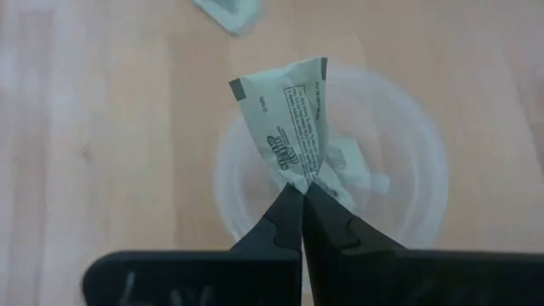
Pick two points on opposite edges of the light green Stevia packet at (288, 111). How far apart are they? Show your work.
Real size ≈ 4.2 cm
Endpoints: (277, 69), (308, 186)
Apparent size = √((308 - 277)² + (186 - 69)²) = 121 px
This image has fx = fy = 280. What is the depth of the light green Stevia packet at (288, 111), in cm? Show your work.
Distance from the camera = focal length × real size / apparent size = 280 × 4.2 / 121 = 9.7 cm
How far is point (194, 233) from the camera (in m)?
0.175
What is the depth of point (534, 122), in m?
0.172
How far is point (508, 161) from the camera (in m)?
0.169
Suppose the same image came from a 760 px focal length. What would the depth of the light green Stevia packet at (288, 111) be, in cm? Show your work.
Distance from the camera = focal length × real size / apparent size = 760 × 4.2 / 121 = 26.4 cm
